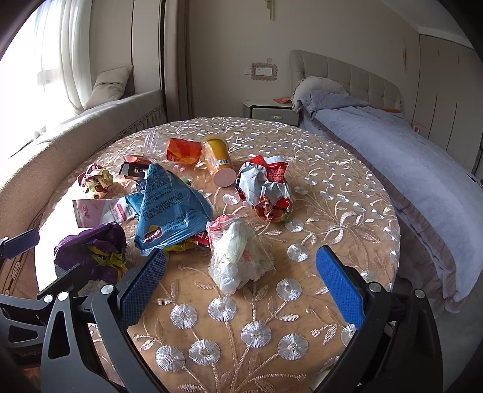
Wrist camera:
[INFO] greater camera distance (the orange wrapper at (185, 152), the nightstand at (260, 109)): the nightstand
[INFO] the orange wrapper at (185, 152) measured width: 4 cm
